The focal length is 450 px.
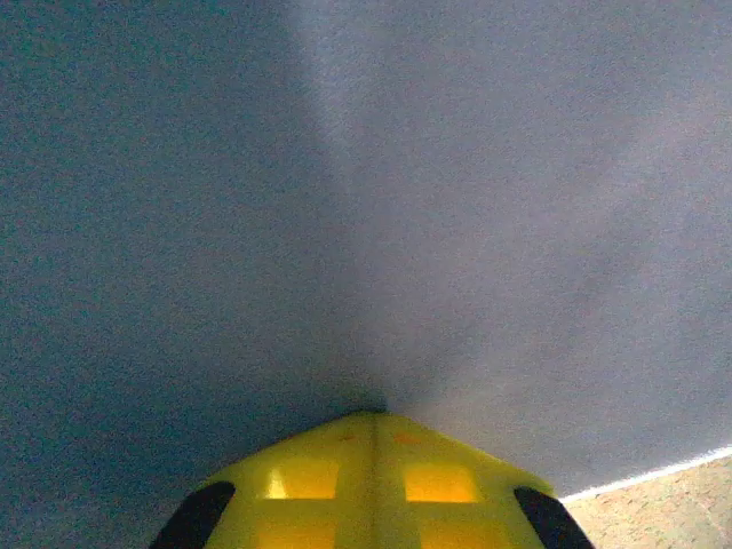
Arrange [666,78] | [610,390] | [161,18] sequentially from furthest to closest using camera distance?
1. [610,390]
2. [666,78]
3. [161,18]

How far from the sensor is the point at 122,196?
0.205ft

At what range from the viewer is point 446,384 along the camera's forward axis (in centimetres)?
9.9

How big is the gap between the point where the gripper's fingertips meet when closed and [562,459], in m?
0.069

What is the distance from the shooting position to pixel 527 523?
5.4cm

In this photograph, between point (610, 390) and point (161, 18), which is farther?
point (610, 390)

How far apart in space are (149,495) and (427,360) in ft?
0.206

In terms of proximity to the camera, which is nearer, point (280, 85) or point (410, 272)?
point (280, 85)

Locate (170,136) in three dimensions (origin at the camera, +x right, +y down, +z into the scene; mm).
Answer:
(-27, -19, 61)

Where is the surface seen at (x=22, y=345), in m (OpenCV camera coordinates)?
(-0.054, 0.011, 0.069)

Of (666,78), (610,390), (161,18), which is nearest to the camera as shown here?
(161,18)

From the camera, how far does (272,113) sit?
2.46 inches

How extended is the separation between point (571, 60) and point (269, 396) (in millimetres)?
79

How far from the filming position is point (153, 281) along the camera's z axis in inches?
2.73

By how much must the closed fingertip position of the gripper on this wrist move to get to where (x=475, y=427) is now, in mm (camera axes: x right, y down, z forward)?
(26, 3, 16)

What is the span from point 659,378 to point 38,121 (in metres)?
0.150

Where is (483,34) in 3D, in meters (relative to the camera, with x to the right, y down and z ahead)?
(0.017, -0.035, 0.065)

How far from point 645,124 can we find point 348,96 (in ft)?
0.190

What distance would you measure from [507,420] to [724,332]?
69 mm

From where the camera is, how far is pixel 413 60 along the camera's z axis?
6.4 centimetres

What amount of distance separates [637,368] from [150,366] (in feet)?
0.389

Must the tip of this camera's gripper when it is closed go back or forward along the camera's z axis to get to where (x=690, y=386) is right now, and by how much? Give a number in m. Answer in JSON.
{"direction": "forward", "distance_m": 0.038}

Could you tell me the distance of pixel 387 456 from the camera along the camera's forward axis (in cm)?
7.0

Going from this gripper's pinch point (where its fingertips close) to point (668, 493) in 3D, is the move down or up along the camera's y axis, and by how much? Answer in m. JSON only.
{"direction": "down", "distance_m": 0.052}

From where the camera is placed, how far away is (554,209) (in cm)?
8.5

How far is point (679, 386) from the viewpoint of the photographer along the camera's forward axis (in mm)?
129

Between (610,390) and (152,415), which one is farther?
(610,390)
